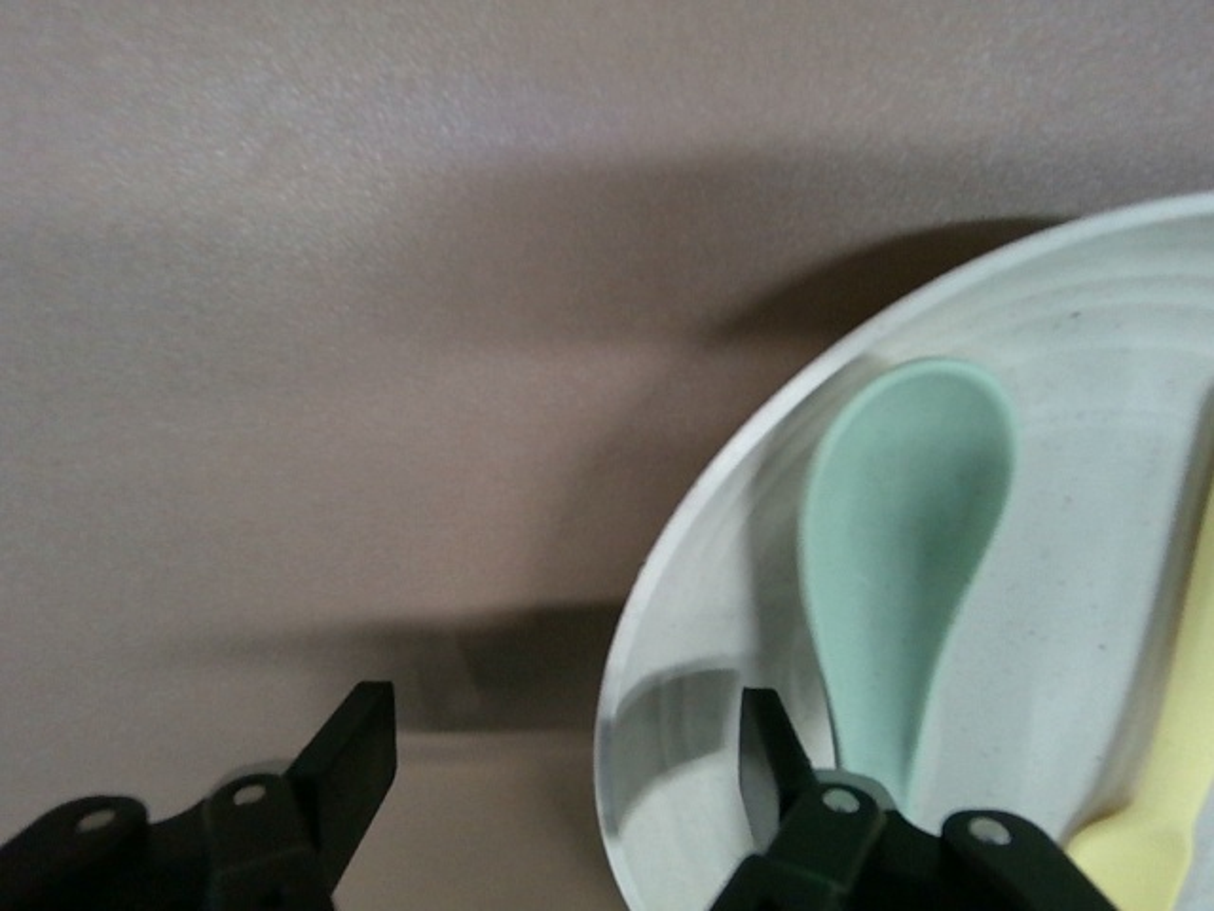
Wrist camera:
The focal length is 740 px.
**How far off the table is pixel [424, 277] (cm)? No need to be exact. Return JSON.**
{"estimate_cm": 0}

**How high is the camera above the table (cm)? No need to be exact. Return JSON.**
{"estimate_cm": 13}

